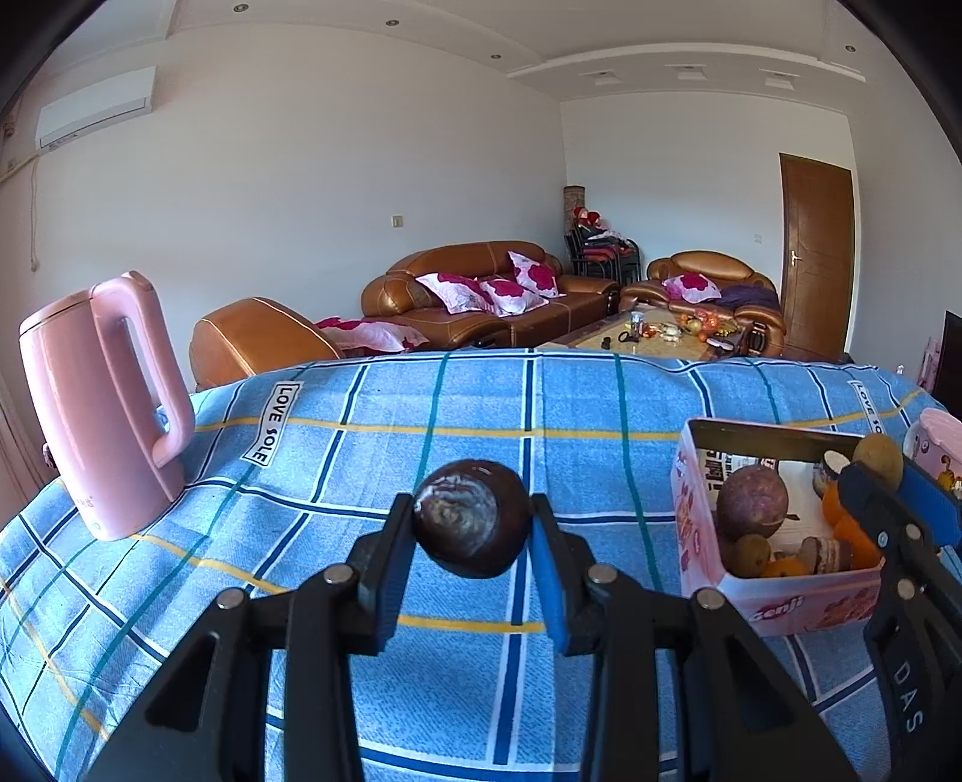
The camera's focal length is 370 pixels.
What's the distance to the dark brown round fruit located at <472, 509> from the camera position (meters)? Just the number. 0.103
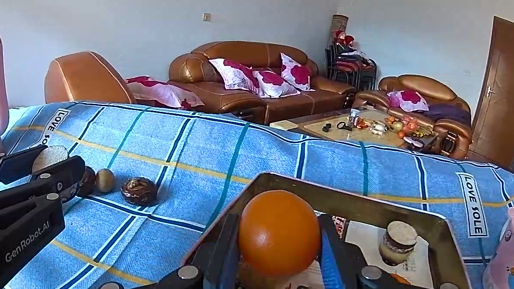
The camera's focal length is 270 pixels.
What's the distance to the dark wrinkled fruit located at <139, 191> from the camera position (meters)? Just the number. 0.252
